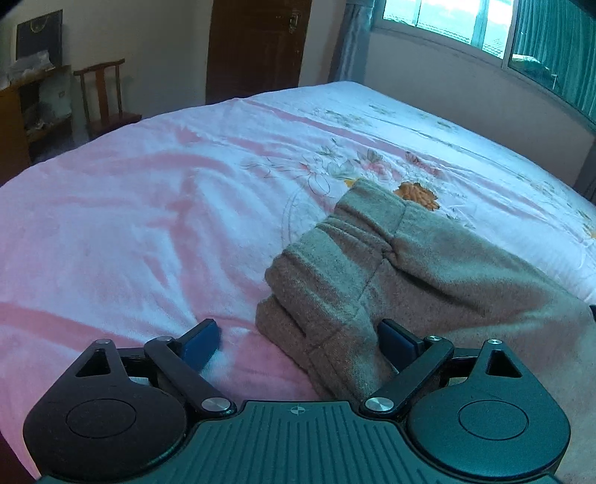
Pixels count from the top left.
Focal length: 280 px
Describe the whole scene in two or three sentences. A gripper with two dark jaws is held over a bed covered with a pale, flower-patterned sheet, and a grey-brown piece of fabric lies bunched on it. Behind the bed are a brown door, a wooden chair beside a piece of wooden furniture, and a window with blue-green curtains.
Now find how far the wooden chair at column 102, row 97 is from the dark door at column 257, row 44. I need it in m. 1.073
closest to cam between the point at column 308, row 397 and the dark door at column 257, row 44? point at column 308, row 397
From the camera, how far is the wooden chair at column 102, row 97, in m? 1.130
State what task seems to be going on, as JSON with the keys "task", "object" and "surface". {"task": "handling or folding a piece of fabric", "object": "grey-brown cloth item, possibly a garment", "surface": "bed"}
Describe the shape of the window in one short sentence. The window looks rectangular, though it is slanted by the camera angle and cut off by the edge of the photo.
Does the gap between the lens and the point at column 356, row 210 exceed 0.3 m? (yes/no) No
